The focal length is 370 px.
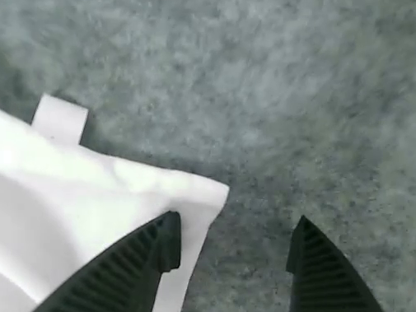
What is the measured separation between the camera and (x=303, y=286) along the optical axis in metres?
0.091

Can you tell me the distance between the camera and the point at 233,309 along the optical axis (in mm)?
127

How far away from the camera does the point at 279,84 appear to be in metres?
0.121

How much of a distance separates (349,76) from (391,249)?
0.204 ft

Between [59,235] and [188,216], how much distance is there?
40mm

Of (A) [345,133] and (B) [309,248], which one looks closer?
(B) [309,248]

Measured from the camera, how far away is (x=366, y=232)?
0.427ft

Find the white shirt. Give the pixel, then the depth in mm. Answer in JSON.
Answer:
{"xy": [55, 188], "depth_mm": 112}

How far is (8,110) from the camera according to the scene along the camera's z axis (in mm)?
111

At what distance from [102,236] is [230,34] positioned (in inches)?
2.94

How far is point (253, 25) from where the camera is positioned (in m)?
0.118

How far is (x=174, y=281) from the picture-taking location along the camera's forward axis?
12.2 cm

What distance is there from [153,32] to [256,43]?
3.3 centimetres

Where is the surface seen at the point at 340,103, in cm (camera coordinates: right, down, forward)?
(4.4, -1.7, 12.4)

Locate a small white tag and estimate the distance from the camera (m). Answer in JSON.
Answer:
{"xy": [60, 120], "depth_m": 0.113}

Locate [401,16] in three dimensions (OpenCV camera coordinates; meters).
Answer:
(0.063, -0.046, 0.124)

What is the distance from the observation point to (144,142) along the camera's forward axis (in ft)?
0.385
